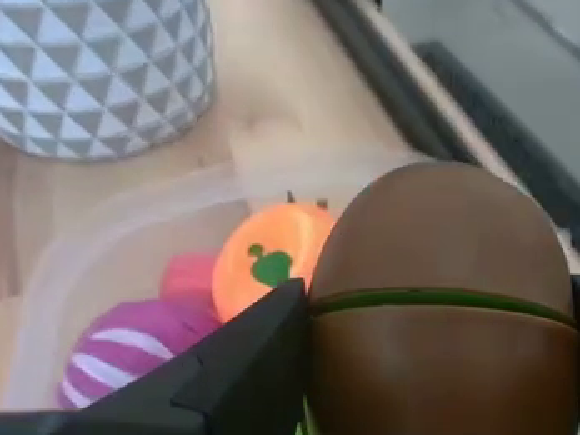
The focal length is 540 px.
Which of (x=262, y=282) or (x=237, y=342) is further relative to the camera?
(x=262, y=282)

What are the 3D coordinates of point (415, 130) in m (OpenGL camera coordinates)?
(0.069, 0.048, -0.291)

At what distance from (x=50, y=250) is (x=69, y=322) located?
4.1 cm

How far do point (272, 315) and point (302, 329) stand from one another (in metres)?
0.011

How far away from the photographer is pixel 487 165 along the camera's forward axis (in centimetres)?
26.9

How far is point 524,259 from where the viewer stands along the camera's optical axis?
87mm

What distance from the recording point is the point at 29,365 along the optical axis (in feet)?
0.742

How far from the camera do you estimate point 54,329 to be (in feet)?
0.774

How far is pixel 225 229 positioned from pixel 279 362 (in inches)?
7.27

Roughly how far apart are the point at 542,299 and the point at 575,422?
2.2cm

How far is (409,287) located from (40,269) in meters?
0.213

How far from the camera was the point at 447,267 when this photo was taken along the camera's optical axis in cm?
8.5

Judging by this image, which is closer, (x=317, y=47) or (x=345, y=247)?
(x=345, y=247)

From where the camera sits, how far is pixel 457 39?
6.511ft

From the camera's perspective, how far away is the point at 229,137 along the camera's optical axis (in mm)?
313

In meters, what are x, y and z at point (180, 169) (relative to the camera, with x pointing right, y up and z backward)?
(-0.055, 0.025, -0.297)

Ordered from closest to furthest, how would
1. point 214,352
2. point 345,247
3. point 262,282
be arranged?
point 214,352, point 345,247, point 262,282

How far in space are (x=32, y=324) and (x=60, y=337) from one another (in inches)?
0.56

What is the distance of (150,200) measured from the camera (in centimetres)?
28.2

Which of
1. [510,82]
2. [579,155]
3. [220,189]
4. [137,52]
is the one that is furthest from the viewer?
[510,82]

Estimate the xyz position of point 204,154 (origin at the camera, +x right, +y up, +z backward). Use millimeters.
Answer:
(-44, 34, -304)

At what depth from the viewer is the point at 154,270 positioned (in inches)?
9.98

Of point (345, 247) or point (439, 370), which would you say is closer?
point (439, 370)
